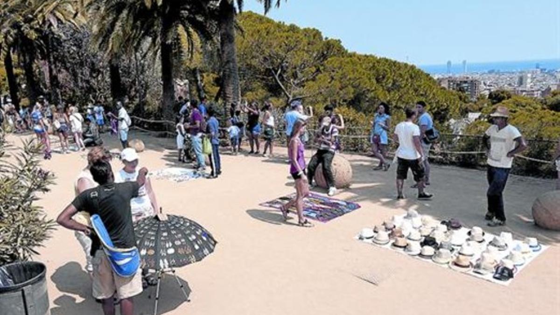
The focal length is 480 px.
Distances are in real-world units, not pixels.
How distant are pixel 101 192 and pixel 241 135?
1059 centimetres

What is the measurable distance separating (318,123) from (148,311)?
10937 millimetres

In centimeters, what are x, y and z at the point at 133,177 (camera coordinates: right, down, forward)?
(-161, 22, 532)

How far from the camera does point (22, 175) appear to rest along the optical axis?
487 cm

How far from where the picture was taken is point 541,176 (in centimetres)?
1074

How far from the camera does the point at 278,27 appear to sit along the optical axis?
82.5 ft

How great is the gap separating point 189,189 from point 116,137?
9.96 meters

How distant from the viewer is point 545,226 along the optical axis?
729 cm

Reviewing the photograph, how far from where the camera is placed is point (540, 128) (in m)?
11.3

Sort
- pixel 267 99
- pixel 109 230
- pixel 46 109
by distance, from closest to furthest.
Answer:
pixel 109 230, pixel 46 109, pixel 267 99

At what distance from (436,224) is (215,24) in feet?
40.9

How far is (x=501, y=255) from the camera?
619 centimetres

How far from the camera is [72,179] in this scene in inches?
463

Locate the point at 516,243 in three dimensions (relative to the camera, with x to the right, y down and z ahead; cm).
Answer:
(314, 115, 642)

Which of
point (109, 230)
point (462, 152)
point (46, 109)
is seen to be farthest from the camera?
point (46, 109)

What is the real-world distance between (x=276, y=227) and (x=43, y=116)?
11.8 meters

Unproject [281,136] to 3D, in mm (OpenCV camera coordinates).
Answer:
(54, -684, 16109)

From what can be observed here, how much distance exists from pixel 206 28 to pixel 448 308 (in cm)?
1431

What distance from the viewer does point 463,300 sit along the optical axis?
5.18 m

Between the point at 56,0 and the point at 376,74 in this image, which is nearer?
the point at 56,0

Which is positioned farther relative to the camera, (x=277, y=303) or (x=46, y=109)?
(x=46, y=109)

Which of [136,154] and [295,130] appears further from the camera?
[295,130]

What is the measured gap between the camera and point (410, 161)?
8.50 m
